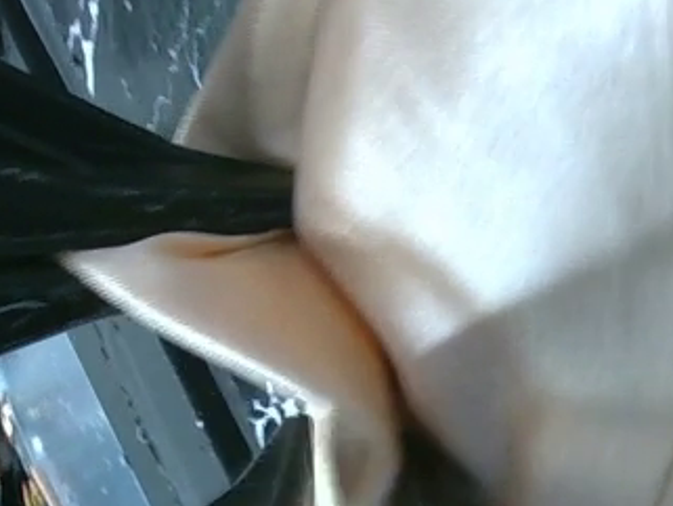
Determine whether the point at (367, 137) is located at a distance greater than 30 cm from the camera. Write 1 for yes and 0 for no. 0
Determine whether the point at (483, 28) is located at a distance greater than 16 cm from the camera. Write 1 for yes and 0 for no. 0
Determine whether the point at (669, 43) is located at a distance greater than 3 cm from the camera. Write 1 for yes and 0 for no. 1
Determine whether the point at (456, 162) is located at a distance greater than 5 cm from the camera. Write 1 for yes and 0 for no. 1
